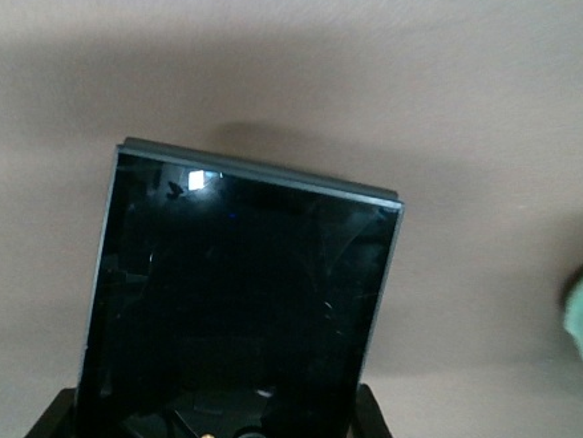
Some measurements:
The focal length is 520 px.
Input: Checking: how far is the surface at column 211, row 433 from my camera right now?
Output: 13.4 cm
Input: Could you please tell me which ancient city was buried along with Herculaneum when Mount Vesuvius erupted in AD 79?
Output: Pompeii
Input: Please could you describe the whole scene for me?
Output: A shiny, dark rectangular slab with a thin grey edge sits at a slight tilt, with a bright reflection near its top. Dark gripper parts are visible at the bottom, on either side of it. The background is a plain greyish-beige surface with soft shadows, and part of a pale green object shows at the right edge.
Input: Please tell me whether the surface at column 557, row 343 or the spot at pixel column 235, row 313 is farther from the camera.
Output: the surface at column 557, row 343
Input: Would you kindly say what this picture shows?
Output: The picture shows a glossy black, flat rectangular object with reflections on its face, against a plain greyish-beige surface.
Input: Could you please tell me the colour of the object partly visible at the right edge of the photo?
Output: Pale green
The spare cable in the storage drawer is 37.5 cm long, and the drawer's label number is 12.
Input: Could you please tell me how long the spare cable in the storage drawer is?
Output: 37.5 cm
